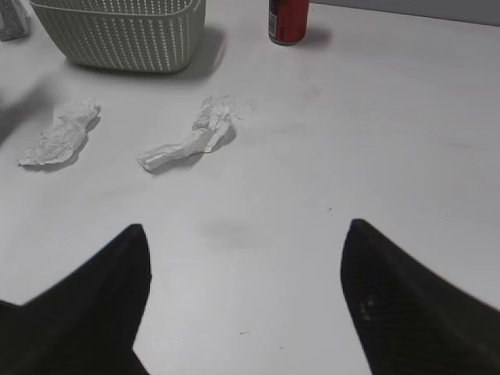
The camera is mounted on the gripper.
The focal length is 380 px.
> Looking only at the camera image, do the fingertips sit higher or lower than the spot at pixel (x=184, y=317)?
higher
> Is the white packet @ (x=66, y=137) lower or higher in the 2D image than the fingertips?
higher
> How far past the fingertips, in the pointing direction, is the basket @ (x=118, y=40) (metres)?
~0.403 m
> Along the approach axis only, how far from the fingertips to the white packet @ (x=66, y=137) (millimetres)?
~303 mm
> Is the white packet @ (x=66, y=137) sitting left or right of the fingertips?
left
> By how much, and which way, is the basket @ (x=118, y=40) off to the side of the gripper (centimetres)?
left by 15.1 cm
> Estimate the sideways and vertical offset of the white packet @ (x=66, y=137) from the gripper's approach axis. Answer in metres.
left by 0.192 m, down by 0.065 m
